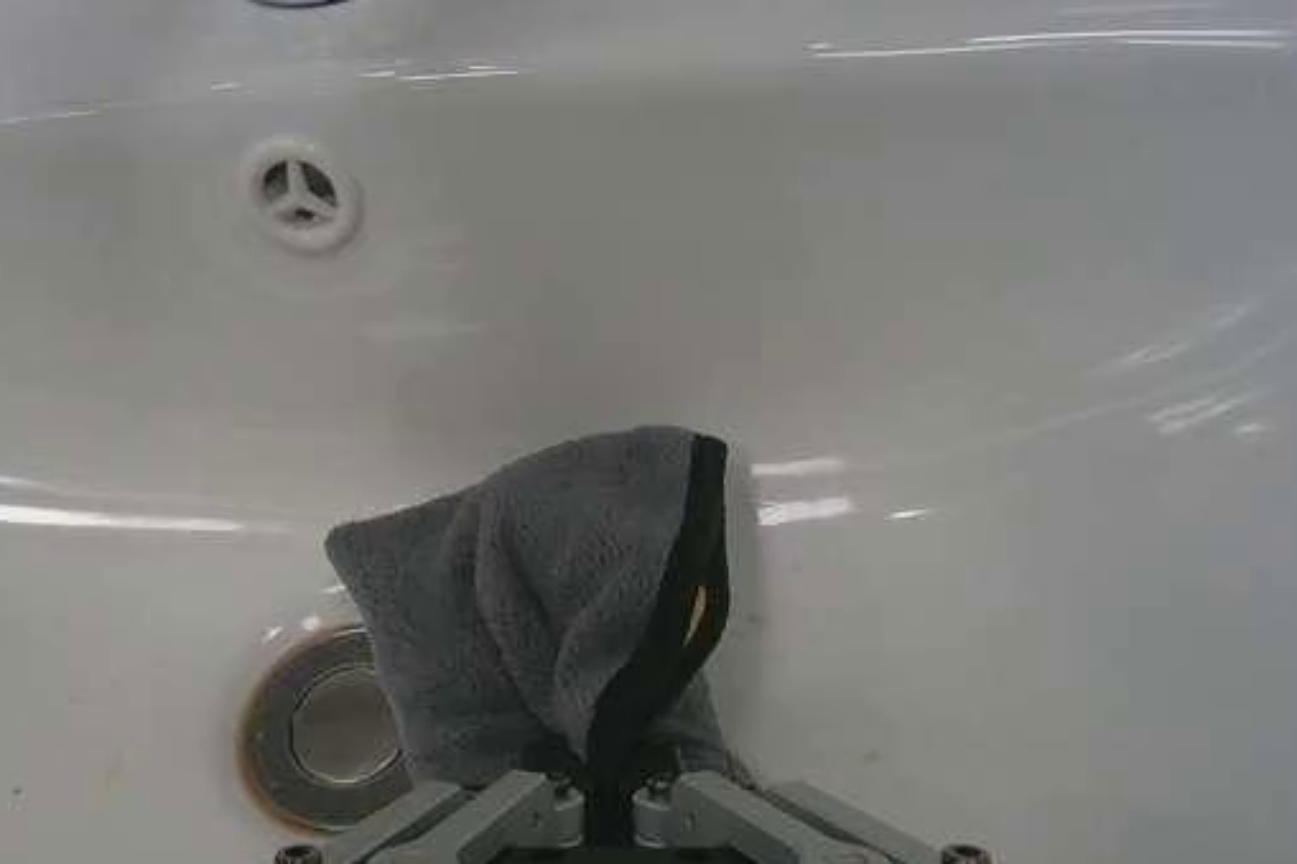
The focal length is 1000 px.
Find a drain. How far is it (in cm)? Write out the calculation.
Location: (307, 200)
Edge pixels: (251, 153), (345, 239)
Size in pixels = √((345 - 251)² + (239 - 153)²) = 127 px
Physical size ≈ 2.9 cm
Distance from the camera = focal length · physical size / size in pixels = 1000 · 2.9 / 127 = 22.8 cm
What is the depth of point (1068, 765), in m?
0.24
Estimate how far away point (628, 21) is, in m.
0.21
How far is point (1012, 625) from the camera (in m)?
0.26
